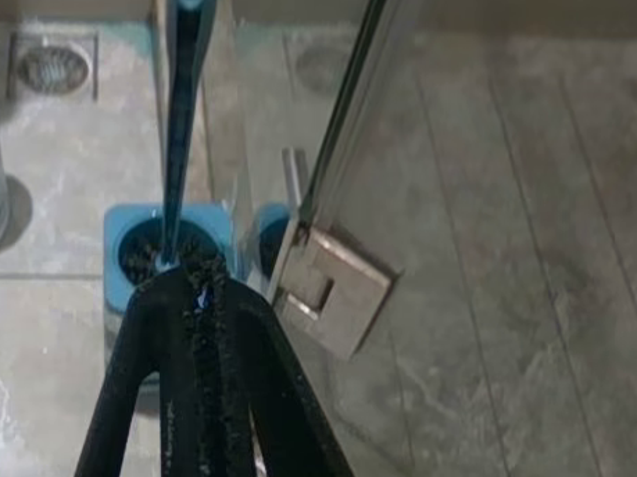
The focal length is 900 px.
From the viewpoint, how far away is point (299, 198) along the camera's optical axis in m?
0.51

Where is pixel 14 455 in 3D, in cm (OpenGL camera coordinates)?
(-24.6, -17.6, -68.9)

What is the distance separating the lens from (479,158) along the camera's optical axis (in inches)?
16.49

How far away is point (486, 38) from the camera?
1.249 feet

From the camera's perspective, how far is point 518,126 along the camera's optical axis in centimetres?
40.1

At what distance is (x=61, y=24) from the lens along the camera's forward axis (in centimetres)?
95.9

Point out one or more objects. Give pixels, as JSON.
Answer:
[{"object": "brush", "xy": [183, 94]}]

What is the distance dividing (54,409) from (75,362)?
49mm

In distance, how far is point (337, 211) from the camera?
477 millimetres

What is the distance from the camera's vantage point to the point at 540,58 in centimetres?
37.9

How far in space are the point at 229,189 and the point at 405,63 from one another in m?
0.42

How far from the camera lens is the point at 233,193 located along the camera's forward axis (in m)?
0.78

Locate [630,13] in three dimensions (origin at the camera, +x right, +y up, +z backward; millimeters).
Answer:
(106, 77, -357)
